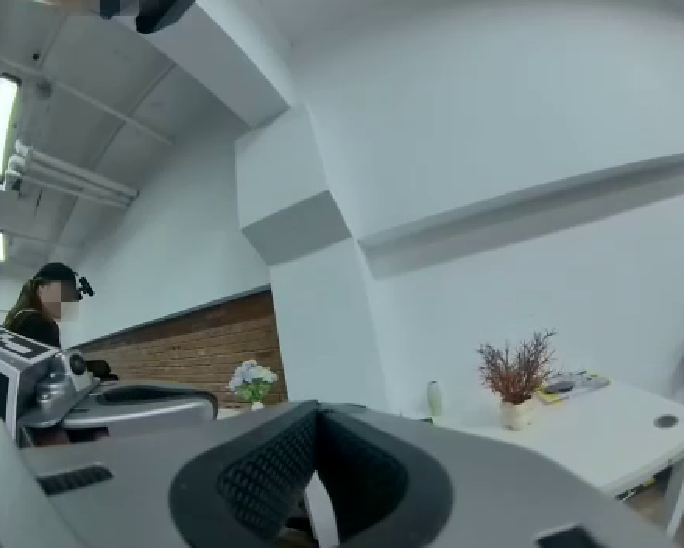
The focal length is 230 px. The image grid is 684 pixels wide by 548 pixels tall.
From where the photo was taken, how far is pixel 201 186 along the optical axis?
1352 mm

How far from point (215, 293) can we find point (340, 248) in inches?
29.56

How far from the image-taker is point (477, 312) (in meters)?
0.833

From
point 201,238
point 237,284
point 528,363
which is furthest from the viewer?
point 201,238

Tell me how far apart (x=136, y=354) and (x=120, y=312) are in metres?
0.423

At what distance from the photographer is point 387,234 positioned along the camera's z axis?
0.886 metres

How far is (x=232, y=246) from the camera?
3.777 ft

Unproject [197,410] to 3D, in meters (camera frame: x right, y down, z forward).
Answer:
(-0.102, 0.098, 0.134)

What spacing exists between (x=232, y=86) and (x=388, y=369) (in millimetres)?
1253

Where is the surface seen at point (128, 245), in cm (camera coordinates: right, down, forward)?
(-199.4, -30.3, 170.2)

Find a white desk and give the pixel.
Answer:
(613, 430)

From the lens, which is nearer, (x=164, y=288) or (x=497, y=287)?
(x=497, y=287)

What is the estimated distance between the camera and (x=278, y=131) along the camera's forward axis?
0.893 meters

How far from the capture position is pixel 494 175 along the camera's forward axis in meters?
0.740

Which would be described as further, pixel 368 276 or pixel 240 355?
pixel 240 355

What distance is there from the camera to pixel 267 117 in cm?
93.7

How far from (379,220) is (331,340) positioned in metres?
0.472

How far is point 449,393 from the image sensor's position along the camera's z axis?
81.7 cm

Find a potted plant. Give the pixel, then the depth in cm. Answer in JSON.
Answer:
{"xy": [518, 366], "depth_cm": 54.8}
